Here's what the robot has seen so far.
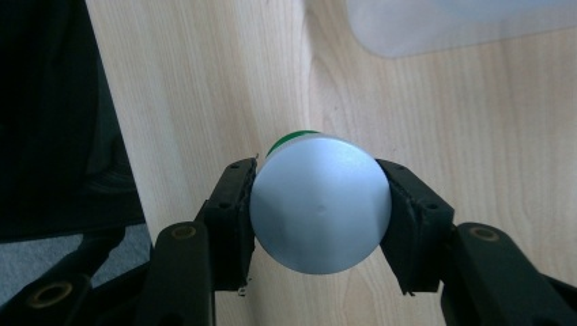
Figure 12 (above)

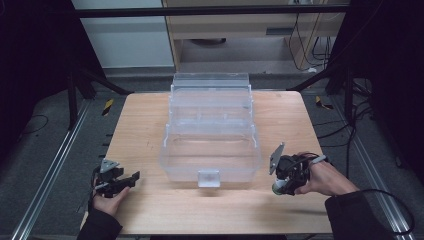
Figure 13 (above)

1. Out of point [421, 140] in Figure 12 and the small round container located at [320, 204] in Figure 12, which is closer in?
small round container located at [320, 204] in Figure 12
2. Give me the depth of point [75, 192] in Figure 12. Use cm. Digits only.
29.7
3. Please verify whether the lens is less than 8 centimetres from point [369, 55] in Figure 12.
no
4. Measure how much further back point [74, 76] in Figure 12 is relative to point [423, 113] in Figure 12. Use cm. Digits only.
5.1
